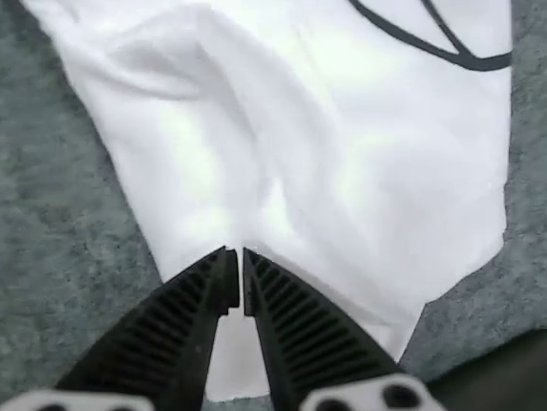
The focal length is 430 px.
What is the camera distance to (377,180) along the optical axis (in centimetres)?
14.1

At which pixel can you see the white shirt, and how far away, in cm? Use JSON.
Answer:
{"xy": [301, 141], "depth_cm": 13.7}

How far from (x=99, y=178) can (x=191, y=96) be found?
42 mm

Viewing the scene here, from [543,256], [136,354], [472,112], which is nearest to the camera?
[136,354]

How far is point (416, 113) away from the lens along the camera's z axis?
13.8cm

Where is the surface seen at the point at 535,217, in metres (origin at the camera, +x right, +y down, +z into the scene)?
(0.107, 0.005, 0.180)

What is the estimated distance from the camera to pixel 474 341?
0.667 ft

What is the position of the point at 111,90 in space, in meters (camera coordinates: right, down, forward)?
(-0.048, -0.034, 0.127)

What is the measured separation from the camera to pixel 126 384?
0.081m

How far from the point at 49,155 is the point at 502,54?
0.150 metres

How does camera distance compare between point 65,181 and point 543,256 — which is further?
point 543,256

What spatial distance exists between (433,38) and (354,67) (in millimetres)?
28

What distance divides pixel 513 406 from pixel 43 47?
0.242 m

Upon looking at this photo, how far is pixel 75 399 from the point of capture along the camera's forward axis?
74 mm

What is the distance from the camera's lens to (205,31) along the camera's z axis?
0.400ft

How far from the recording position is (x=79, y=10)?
0.120 meters

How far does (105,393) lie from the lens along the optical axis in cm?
7.7

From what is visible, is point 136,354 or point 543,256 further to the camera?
point 543,256
